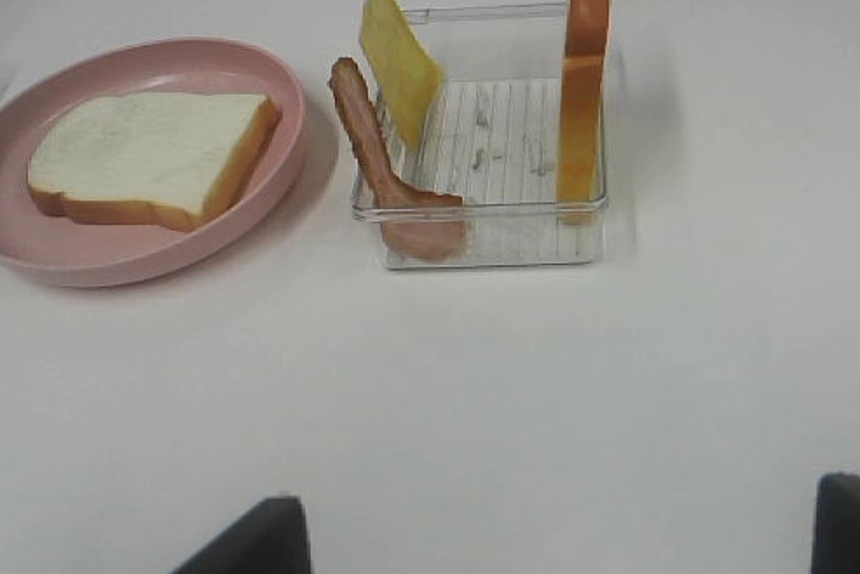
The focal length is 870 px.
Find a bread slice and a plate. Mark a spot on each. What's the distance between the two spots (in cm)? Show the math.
Bread slice: at (166, 159), depth: about 51.4 cm
Plate: at (56, 250), depth: about 50.0 cm
Offset across the image: about 7.8 cm
Depth offset = 51.4 - 50.0 = 1.4 cm
Straight-line distance = sqrt(offset across the image^2 + depth offset^2) = sqrt(7.8^2 + 1.4^2) = 7.9 cm
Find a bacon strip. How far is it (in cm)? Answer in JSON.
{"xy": [430, 241], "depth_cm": 46.5}
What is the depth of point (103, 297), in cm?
48.3
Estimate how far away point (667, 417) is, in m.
0.408
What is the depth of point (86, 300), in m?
0.483
